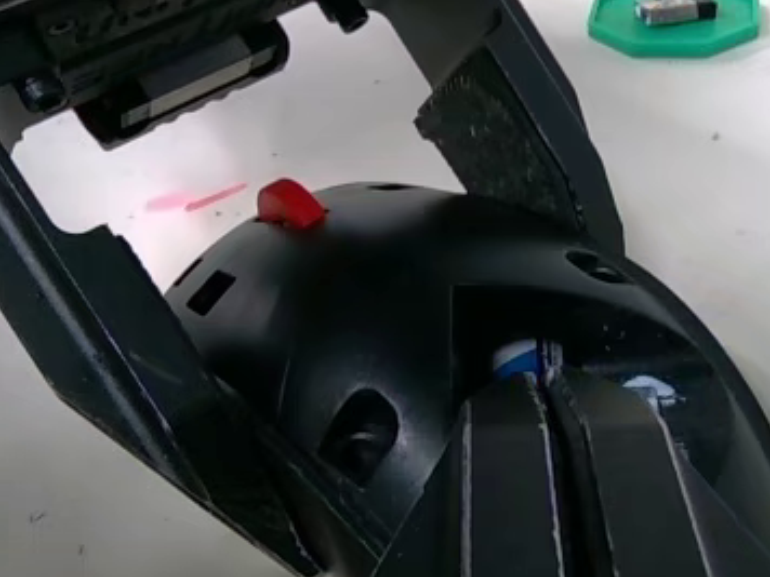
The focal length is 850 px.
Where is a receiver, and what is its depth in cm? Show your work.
Position in the image: (680, 7)
Edge pixels: (639, 13), (712, 1)
Apparent size = sqrt((712 - 639)^2 + (13 - 1)^2) = 74 px
Real size ≈ 2.0 cm
Distance from the camera = focal length * real size / apparent size = 850 * 2.0 / 74 = 23.0 cm
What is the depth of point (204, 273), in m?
0.13
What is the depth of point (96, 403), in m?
0.10
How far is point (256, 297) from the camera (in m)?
0.12
